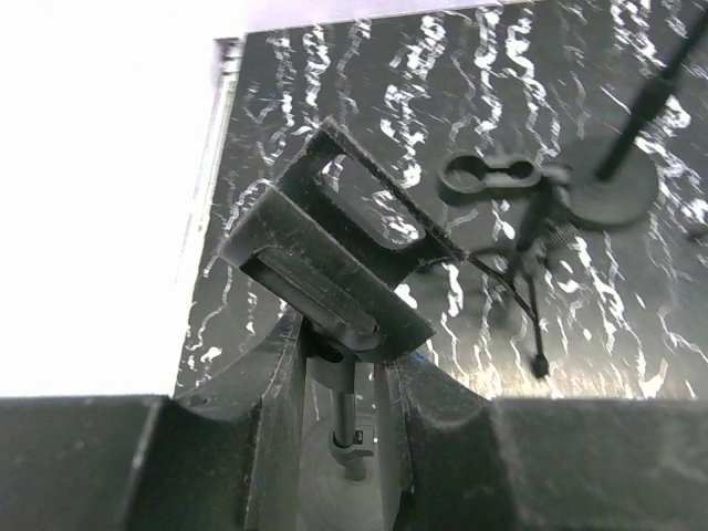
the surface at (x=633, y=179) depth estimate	42.6 cm
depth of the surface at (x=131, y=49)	47.1 cm
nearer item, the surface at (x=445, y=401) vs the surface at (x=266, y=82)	The surface at (x=445, y=401)
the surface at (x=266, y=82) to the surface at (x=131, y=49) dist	17.7 cm
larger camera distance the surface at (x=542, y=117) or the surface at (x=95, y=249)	The surface at (x=542, y=117)
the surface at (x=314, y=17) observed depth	61.1 cm
